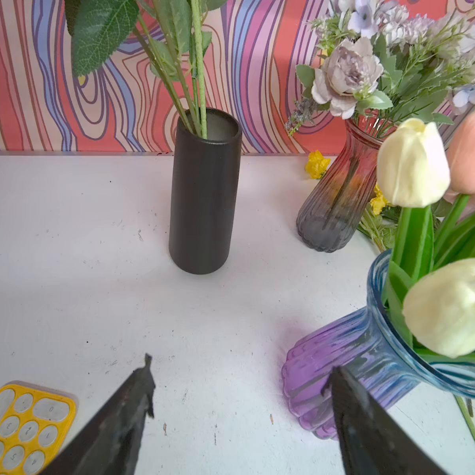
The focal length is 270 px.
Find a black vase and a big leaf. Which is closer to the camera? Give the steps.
Black vase: pixel (206, 160), depth ≈ 27.5 cm
Big leaf: pixel (106, 18), depth ≈ 15.9 cm
Depths: 15.9 < 27.5
Answer: big leaf
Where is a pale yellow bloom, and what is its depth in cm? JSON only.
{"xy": [317, 164], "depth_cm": 60.0}
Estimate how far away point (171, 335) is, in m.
0.351
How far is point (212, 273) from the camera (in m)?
0.419
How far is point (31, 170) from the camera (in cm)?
48.2
